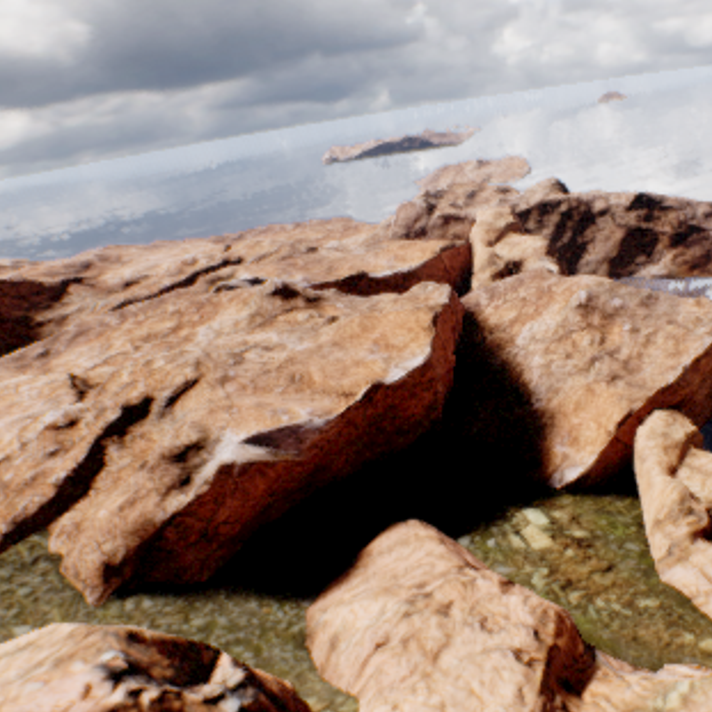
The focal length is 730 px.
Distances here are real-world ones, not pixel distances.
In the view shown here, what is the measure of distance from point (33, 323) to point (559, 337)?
168 ft

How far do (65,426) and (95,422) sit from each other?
1.63 m

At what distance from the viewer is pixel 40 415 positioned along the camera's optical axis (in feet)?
167

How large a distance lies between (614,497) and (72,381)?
3810cm

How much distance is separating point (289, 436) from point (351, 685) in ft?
49.6

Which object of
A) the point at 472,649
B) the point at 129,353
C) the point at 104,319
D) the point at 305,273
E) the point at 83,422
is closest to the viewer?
the point at 472,649

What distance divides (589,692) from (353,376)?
25.7 m

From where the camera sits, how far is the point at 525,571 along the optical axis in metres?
37.5

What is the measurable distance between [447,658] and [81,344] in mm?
47029

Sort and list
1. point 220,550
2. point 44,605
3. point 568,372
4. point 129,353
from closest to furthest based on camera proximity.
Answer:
point 44,605 < point 220,550 < point 568,372 < point 129,353

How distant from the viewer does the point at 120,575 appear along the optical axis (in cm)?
3657

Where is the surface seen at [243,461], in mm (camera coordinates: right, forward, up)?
(-5161, 37678, -5236)

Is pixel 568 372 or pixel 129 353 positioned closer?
pixel 568 372

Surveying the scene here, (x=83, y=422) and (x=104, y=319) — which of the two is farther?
(x=104, y=319)

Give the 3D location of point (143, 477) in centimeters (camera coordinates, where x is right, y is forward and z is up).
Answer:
(-1035, 3975, -621)

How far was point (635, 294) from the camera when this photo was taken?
59480 mm

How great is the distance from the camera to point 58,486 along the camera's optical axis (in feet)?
140

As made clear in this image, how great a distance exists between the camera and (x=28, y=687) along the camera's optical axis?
2362 centimetres

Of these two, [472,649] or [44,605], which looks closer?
[472,649]

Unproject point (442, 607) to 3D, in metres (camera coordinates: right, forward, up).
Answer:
(3.77, 30.09, -10.47)

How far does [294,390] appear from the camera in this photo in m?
48.5

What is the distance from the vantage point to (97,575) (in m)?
36.8

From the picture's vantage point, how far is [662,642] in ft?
102
